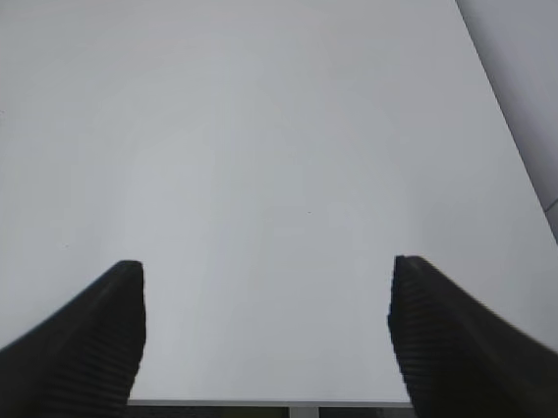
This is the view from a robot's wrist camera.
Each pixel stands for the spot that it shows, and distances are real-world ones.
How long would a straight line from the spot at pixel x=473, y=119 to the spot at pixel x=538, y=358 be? ~469 mm
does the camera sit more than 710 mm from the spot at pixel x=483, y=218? no
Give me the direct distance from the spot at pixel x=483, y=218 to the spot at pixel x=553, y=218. ~107 mm
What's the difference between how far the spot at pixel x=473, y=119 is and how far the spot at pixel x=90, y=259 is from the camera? ~137 mm
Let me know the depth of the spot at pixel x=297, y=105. ~482 mm
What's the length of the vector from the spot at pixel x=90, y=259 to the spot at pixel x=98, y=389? ~293 mm
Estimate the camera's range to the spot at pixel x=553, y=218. ~486 mm
